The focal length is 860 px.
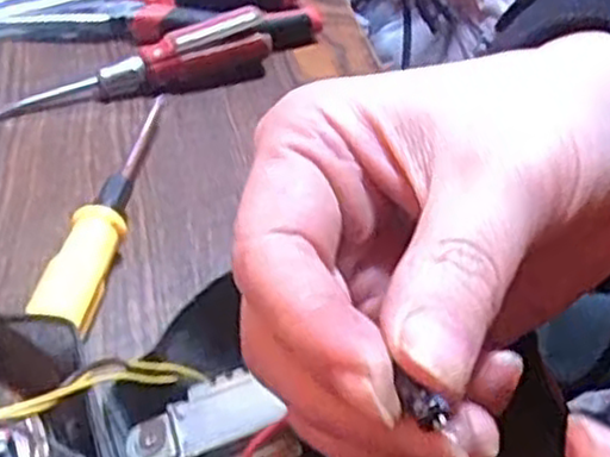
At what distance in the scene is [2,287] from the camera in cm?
30.6

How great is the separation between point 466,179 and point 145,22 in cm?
29.6

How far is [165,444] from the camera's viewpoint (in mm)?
227

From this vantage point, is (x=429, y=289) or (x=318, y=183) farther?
(x=318, y=183)

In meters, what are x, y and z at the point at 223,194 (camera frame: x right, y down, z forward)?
(-0.033, -0.014, 0.352)

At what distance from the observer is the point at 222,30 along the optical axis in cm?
40.2

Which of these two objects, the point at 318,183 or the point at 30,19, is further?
the point at 30,19

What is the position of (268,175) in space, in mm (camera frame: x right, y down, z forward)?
(-7, -10, 163)

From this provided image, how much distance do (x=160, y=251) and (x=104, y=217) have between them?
0.091 ft

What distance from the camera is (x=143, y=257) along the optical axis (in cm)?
32.3

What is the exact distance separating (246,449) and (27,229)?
0.474ft

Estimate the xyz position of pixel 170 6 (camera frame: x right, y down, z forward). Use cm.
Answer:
(-6.7, -11.1, 42.3)

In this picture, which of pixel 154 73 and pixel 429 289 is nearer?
pixel 429 289

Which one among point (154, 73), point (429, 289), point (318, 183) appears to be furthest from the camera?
point (154, 73)

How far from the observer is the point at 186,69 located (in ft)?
1.292

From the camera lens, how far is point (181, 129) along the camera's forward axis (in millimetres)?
382

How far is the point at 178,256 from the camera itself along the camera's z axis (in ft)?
1.072

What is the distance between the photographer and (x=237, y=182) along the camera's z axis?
0.360 m

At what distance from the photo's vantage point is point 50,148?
361mm

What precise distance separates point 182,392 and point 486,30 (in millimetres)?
643

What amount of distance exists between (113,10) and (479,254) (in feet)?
1.058

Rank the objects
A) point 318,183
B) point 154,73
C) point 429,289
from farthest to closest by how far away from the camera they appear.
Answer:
point 154,73 > point 318,183 > point 429,289

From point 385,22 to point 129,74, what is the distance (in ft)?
1.742
